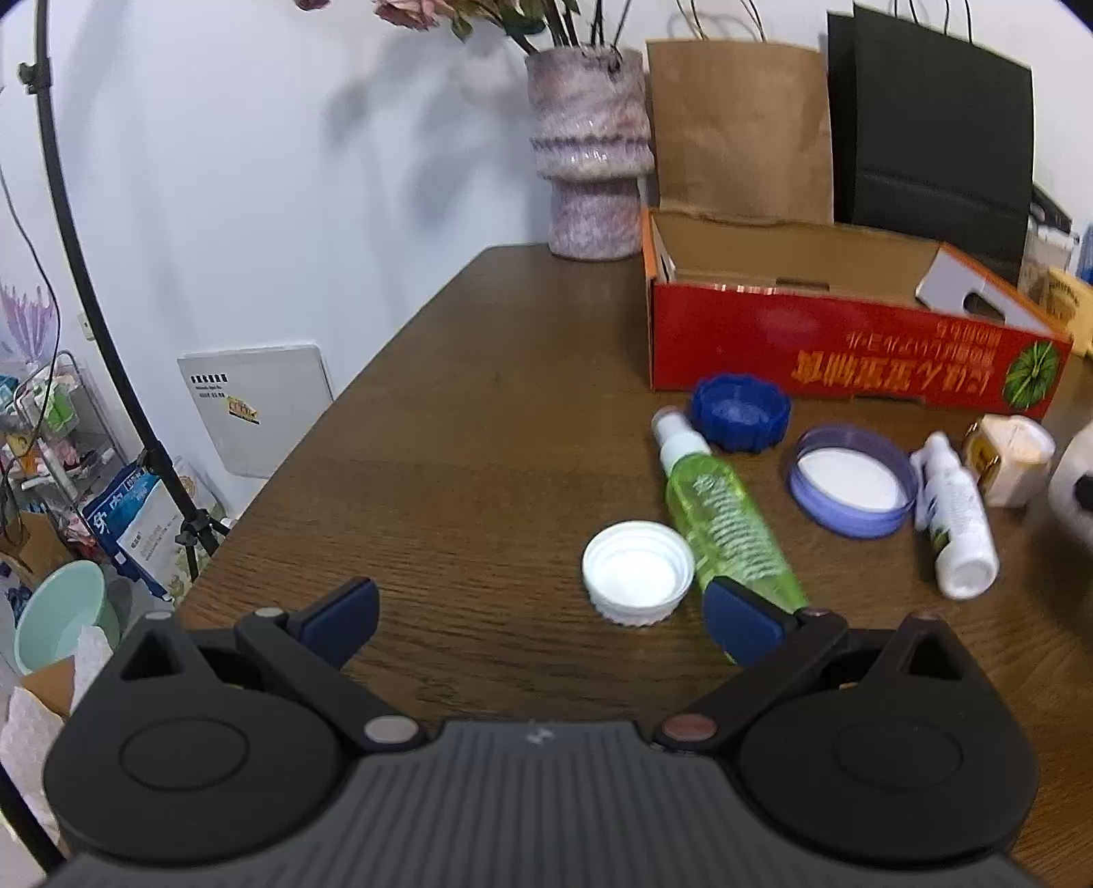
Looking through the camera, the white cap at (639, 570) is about 0.18 m away.
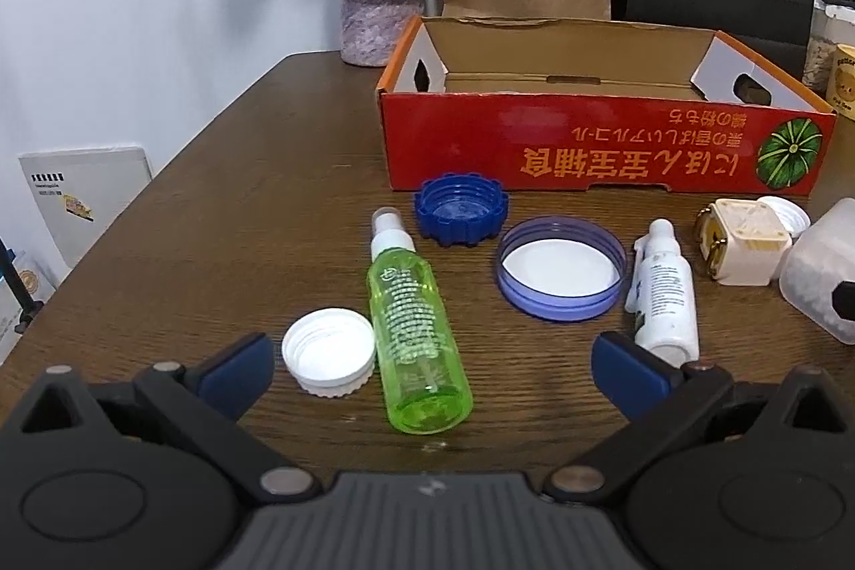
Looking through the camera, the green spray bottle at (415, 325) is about 0.19 m away.
